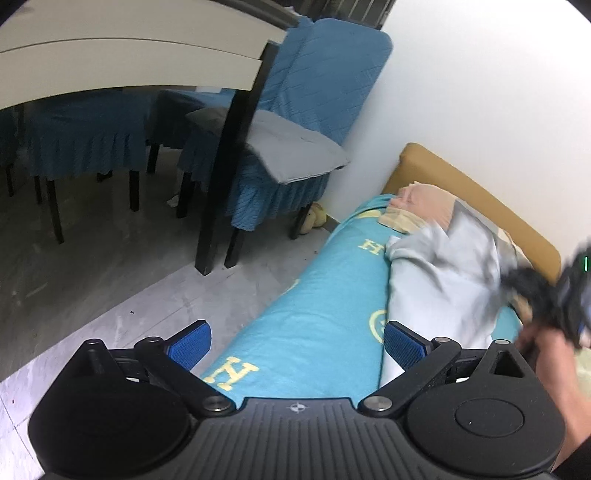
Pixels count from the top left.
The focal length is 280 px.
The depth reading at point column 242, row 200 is 0.752 meters.
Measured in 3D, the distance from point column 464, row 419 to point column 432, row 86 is 1.184 meters.
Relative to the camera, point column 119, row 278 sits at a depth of 0.704 meters.
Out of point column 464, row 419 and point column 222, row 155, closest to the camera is point column 464, row 419.
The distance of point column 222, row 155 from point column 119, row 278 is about 0.483 meters.
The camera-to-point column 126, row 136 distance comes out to 0.671 meters.
